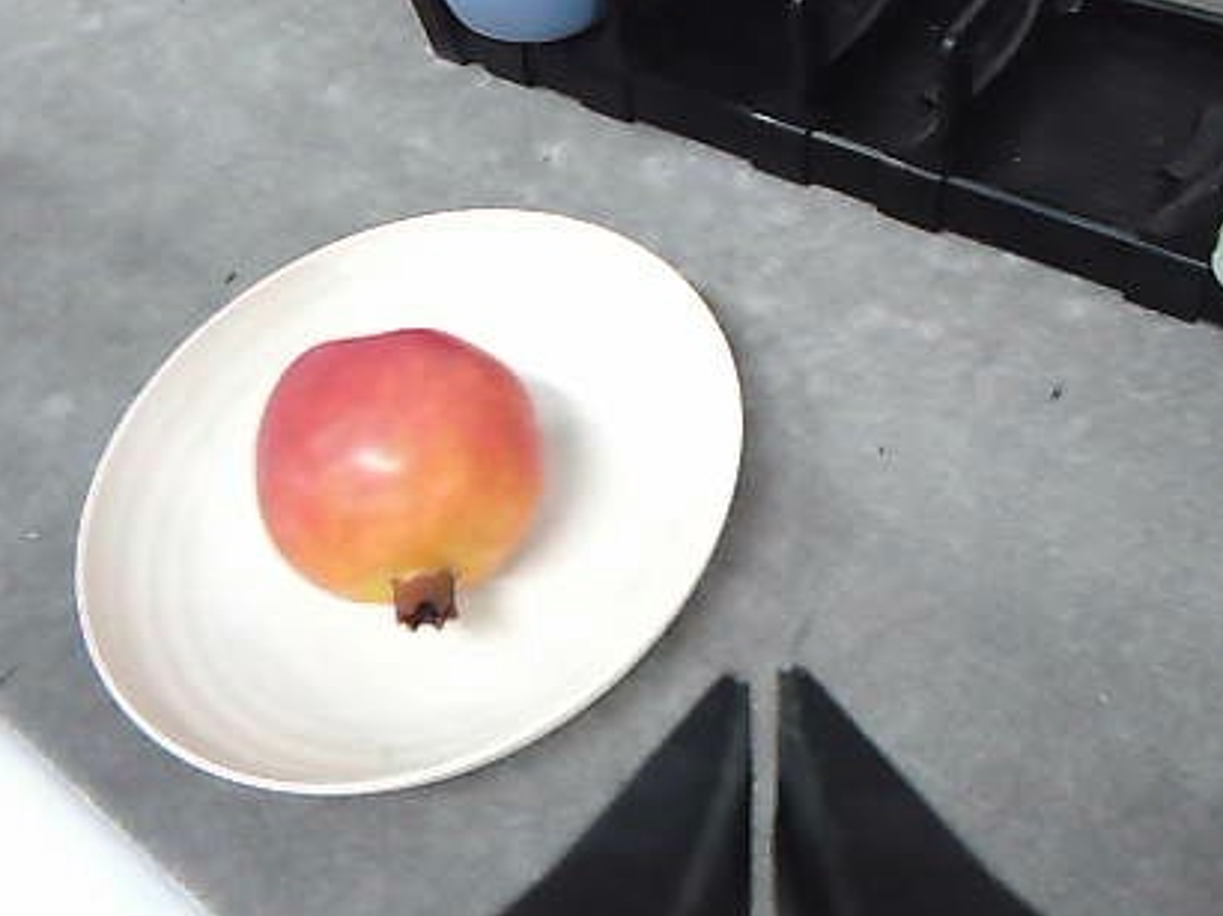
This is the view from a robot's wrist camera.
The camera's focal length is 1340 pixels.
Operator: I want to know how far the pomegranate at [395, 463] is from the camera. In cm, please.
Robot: I'd say 34 centimetres.
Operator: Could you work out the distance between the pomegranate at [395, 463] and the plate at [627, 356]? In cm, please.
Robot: 11 centimetres
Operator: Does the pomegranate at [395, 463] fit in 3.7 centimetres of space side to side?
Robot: no
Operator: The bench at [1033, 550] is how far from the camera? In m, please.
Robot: Approximately 0.38 metres.
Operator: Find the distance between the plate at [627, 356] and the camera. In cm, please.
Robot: Maybe 43 centimetres.
